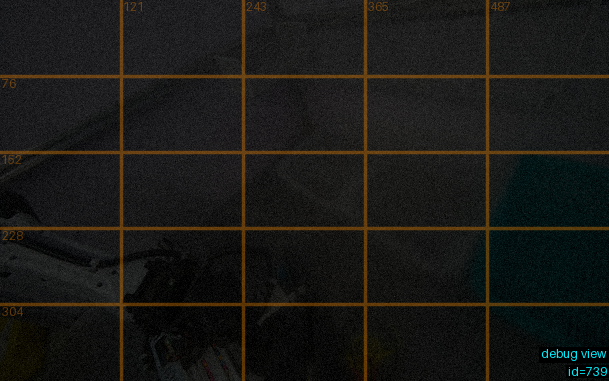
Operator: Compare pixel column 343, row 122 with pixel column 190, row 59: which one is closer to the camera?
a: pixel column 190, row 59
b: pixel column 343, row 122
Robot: a
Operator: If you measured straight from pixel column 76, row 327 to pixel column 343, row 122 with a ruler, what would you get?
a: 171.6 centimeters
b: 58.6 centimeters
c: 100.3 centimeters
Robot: c
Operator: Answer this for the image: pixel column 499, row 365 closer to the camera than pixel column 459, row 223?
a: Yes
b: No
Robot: a
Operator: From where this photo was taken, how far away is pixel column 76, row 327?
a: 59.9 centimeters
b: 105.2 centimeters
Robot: a
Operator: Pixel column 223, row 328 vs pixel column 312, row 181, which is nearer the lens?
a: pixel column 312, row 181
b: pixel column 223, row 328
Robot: b
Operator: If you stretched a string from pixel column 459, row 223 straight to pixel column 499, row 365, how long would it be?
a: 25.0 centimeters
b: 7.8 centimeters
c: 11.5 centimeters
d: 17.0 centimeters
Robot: a
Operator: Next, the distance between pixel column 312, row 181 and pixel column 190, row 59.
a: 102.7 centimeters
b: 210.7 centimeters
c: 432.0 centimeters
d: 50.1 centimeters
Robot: d
